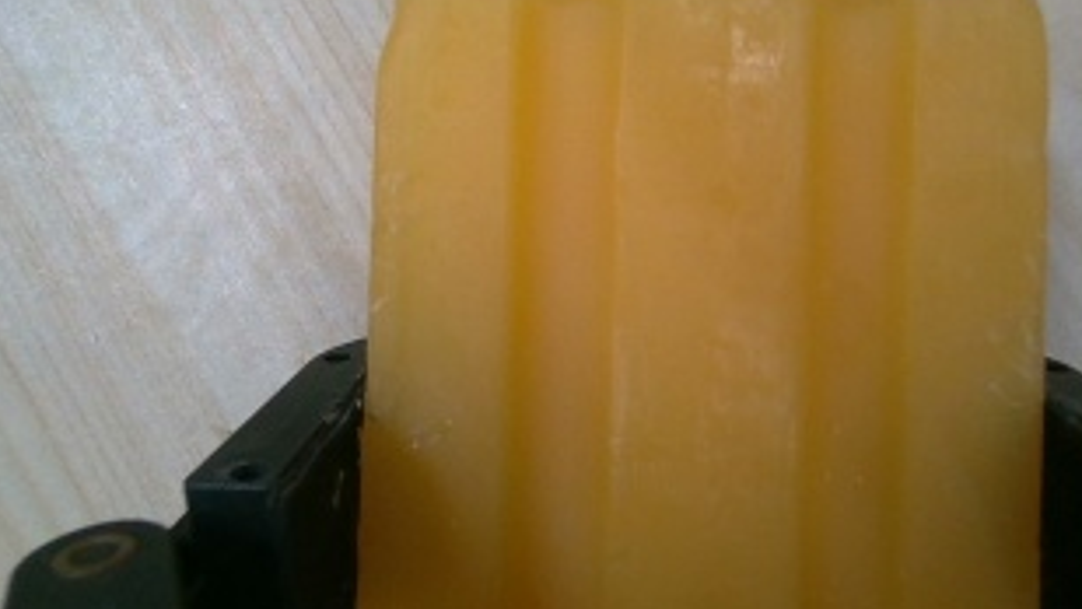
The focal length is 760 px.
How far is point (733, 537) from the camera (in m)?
0.074
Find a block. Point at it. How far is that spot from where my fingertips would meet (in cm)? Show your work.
Where the fingertips would meet: at (664, 365), depth: about 11.2 cm
Block: at (705, 358), depth: about 7.4 cm
Forward = object depth - fingertip depth = 7.4 - 11.2 = -3.8 cm
Right of the fingertips: about 0.1 cm
Down from the fingertips: about -0.3 cm
Distance = sqrt(forward^2 + right^2 + down^2) = sqrt((-3.8)^2 + 0.1^2 + (-0.3)^2) = 3.8 cm
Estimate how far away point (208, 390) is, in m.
0.111
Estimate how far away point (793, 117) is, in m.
0.075
